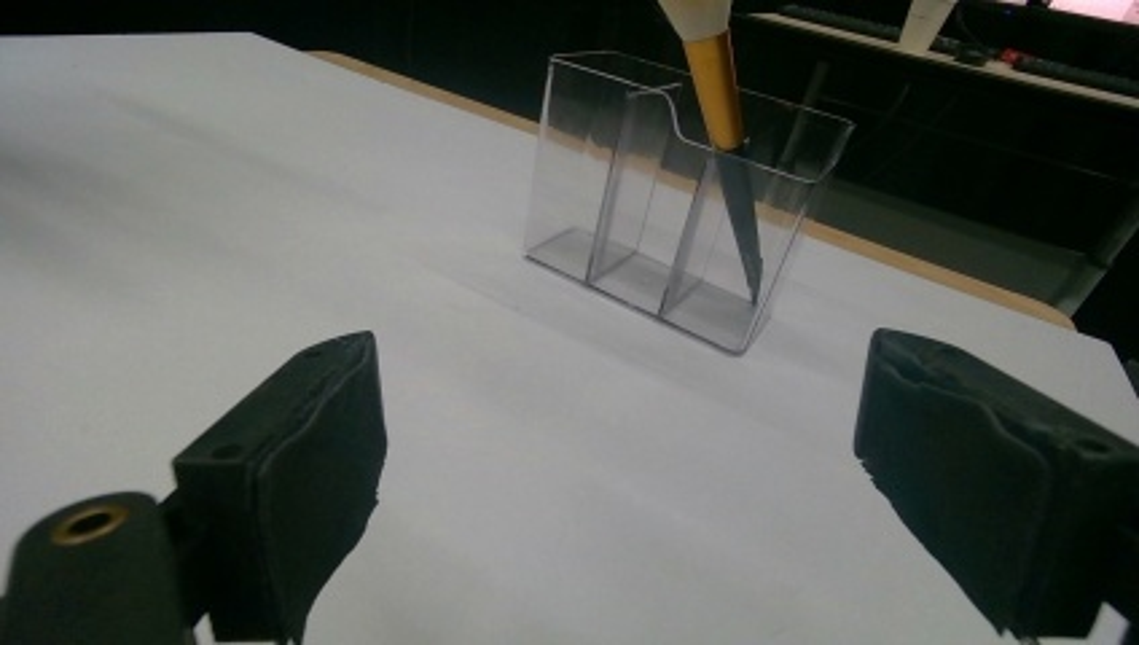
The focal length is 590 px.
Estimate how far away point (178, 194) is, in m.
0.30
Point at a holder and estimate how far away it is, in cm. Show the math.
Location: (635, 229)
Edges: (542, 126), (792, 238)
Apparent size = √((792 − 542)² + (238 − 126)²) = 274 px
Actual size ≈ 12.3 cm
Distance = focal length × actual size ÷ apparent size = 590 × 12.3 ÷ 274 = 26.5 cm
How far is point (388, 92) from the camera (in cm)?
53.2
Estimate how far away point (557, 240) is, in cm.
30.0
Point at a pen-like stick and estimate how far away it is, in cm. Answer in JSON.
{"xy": [721, 100], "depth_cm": 21.9}
